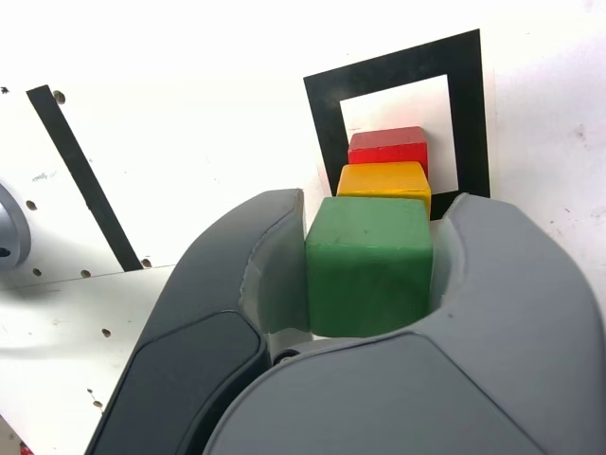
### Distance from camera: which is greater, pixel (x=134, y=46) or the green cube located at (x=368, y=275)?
Pixel (x=134, y=46) sits farther back.

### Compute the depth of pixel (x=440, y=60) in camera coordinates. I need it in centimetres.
Somewhere near 20 cm.

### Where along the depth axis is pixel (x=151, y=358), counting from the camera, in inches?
About 3 in from the camera.

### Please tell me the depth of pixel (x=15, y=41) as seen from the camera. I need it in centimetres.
About 24 cm.

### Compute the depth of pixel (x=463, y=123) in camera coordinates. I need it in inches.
Looks like 8 in.

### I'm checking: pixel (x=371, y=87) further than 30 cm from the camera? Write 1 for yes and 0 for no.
0

